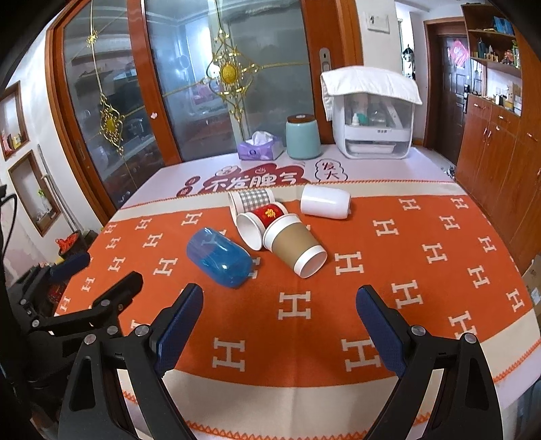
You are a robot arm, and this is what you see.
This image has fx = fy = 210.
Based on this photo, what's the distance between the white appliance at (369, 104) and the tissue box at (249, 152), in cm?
Around 43.3 centimetres
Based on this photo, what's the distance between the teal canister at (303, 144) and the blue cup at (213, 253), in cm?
Around 46.5 centimetres
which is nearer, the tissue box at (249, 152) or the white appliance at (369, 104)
The white appliance
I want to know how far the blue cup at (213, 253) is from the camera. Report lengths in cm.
Around 32.1 centimetres
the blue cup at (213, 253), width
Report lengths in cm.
Around 6.9 centimetres
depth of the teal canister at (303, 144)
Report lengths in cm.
Around 61.3 centimetres
